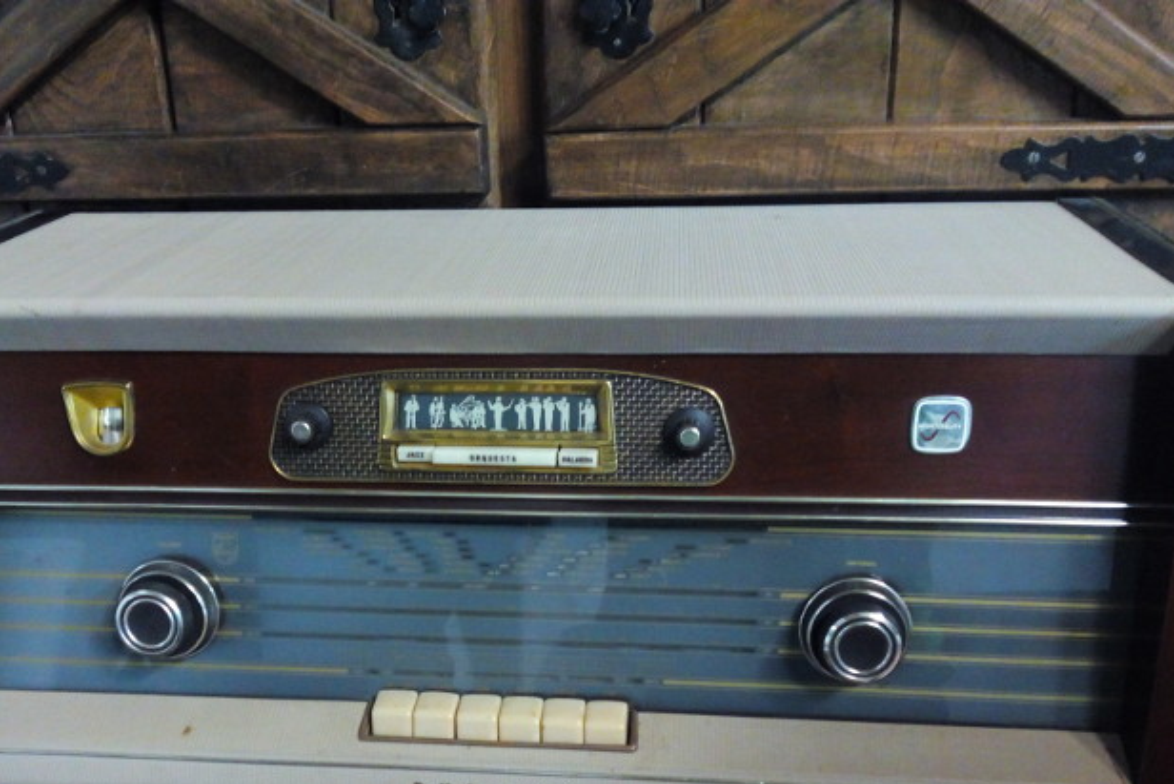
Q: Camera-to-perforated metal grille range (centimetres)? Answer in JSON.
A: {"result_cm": 75.4}
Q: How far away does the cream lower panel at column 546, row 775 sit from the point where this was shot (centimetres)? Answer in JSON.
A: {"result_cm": 78.5}
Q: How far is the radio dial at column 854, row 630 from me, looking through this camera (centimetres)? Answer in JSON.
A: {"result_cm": 75.8}
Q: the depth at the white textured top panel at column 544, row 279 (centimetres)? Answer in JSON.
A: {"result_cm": 76.6}
